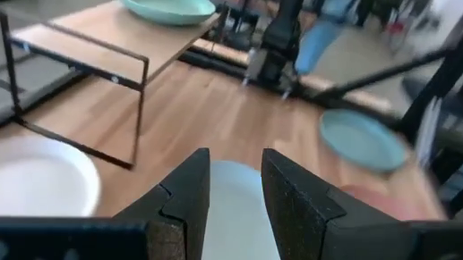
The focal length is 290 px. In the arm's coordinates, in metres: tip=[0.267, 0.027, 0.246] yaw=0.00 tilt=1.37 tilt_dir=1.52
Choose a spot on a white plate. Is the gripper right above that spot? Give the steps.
White plate: at (23, 176)
Where the gripper would land: below the picture
Gap right in the picture ~ -0.215 m
Gap up in the picture ~ 0.194 m
Picture right, in the arm's axes = (cos(yaw), sin(yaw)) = (cos(0.00), sin(0.00)) = (1.000, 0.000)
Picture up, in the arm's axes = (-sin(yaw), cos(yaw)) = (0.000, 1.000)
Move = gap right * picture right + gap up * picture up = -0.215 * (1.000, 0.000) + 0.194 * (0.000, 1.000) = (-0.215, 0.194) m
Goal = tip + move = (0.267, 0.027) + (-0.215, 0.194) = (0.052, 0.221) m
Length of the move = sqrt((-0.215)**2 + 0.194**2) = 0.290 m
Lined up (within 0.02 m)? 0.290 >= 0.02, so no
